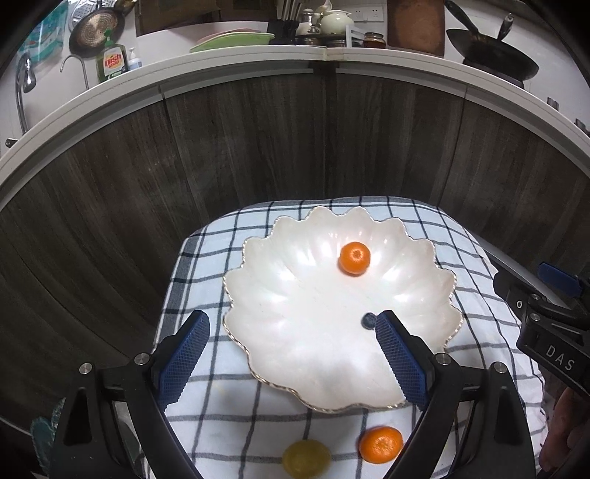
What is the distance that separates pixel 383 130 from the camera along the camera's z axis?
0.486 meters

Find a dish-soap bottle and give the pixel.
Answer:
(112, 63)

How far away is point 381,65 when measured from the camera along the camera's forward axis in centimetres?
37.0

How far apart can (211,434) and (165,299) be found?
0.689ft

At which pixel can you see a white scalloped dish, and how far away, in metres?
(280,302), 0.301 metres

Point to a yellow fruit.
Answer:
[306,457]

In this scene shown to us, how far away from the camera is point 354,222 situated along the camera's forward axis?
34.0cm

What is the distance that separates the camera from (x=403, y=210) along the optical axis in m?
0.433

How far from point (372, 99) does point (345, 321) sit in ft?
1.713

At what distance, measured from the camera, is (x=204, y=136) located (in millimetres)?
389

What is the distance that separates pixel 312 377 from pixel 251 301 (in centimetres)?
11.9

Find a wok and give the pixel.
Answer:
(490, 52)

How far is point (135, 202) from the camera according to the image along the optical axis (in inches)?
13.80

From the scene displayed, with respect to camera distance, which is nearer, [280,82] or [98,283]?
[98,283]

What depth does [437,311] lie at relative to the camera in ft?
0.769

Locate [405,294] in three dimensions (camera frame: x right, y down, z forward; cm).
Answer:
(16.2, 6.3, 28.9)

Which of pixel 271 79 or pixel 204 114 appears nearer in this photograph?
pixel 204 114

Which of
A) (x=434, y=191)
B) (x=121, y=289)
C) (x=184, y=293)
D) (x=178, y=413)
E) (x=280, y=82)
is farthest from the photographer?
(x=434, y=191)

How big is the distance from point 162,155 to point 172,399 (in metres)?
0.418

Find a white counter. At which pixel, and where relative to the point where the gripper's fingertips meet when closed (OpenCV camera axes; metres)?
[221,66], offset (-0.134, -0.390, 0.184)

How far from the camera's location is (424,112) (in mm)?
378

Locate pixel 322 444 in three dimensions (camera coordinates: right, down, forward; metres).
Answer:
(0.030, 0.187, 0.157)

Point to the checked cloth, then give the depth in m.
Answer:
(435,228), 0.387 m
